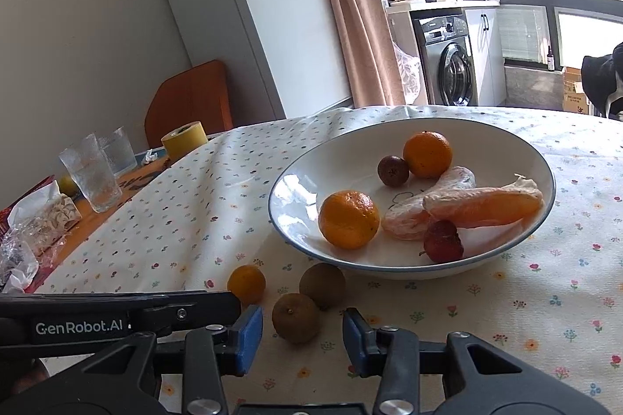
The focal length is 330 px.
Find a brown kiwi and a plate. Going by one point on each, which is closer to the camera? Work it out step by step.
Brown kiwi: pixel (295, 314), depth: about 17.0 cm
Plate: pixel (341, 163), depth: about 29.4 cm
Depths: 17.0 < 29.4
Answer: brown kiwi
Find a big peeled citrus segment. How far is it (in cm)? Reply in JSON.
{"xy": [468, 207], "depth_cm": 17.2}
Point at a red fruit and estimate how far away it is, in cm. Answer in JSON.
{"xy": [441, 243], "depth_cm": 17.5}
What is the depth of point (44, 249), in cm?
42.7
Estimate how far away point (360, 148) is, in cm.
29.8
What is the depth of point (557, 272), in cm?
15.2
